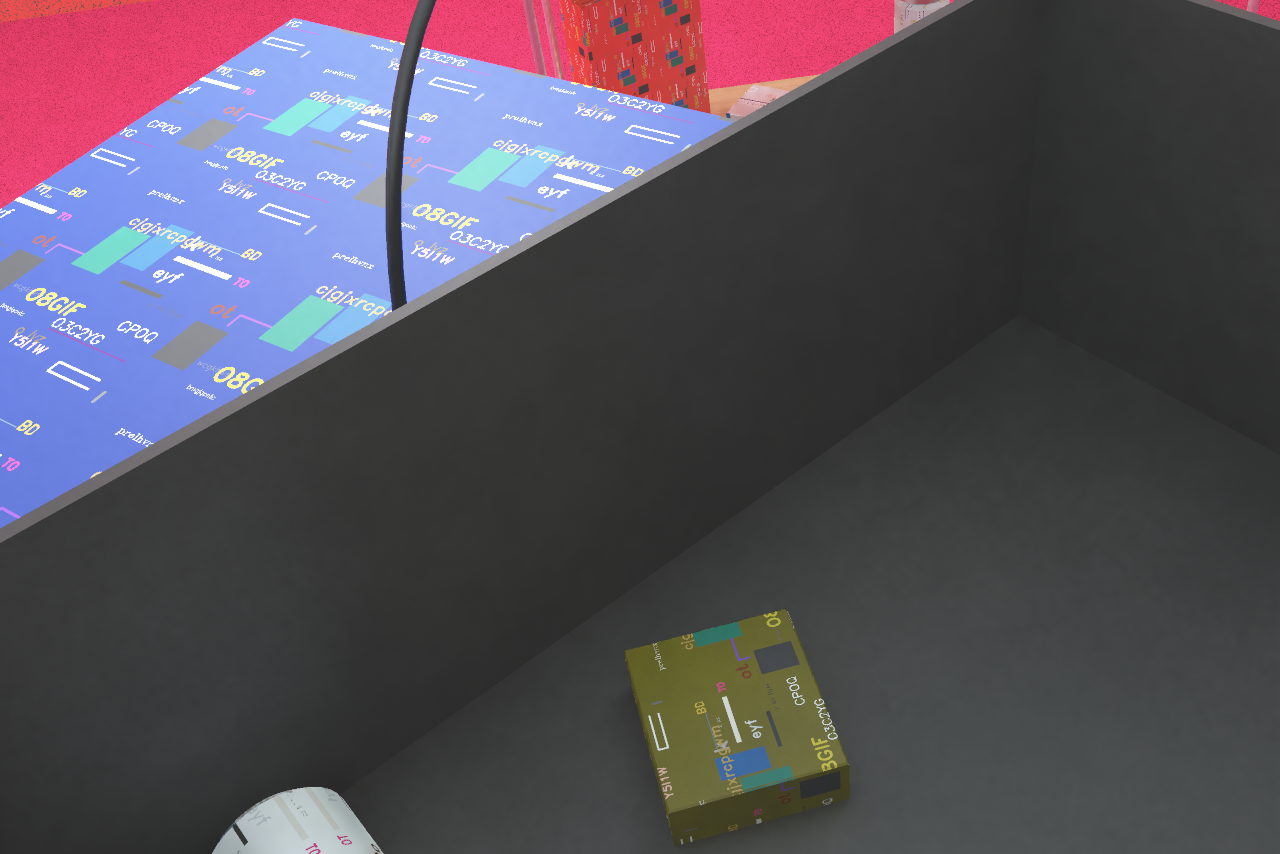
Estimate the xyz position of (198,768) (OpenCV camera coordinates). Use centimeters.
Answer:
(-17.7, 13.7, 53.3)

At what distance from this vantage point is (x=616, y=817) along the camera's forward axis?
1.878 ft

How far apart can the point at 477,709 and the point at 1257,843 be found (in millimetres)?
336

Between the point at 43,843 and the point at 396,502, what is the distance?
0.597 ft

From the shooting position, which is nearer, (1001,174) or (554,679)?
(554,679)

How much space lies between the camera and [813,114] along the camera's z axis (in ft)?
1.886

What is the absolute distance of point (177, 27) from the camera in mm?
2716

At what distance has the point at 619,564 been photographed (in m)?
0.647

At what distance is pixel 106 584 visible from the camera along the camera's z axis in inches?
18.17

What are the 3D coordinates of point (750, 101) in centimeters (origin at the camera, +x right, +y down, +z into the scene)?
(13.6, -40.1, 164.0)

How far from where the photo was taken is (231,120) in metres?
1.069

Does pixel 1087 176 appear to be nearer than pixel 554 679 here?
No

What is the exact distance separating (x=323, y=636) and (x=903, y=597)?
10.73 inches

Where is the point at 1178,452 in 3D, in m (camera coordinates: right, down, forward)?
(0.276, 0.013, 0.683)

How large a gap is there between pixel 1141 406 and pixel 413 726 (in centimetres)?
41.2

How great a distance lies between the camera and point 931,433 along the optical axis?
715 mm

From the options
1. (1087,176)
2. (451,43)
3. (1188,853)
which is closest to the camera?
(1188,853)

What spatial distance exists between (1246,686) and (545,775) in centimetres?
30.9

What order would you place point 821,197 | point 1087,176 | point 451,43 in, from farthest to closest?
point 451,43 > point 1087,176 > point 821,197

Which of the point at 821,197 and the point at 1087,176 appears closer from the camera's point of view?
the point at 821,197

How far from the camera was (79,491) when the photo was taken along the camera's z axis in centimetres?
44.0

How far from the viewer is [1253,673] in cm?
58.5

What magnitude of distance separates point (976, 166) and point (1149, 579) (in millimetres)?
220
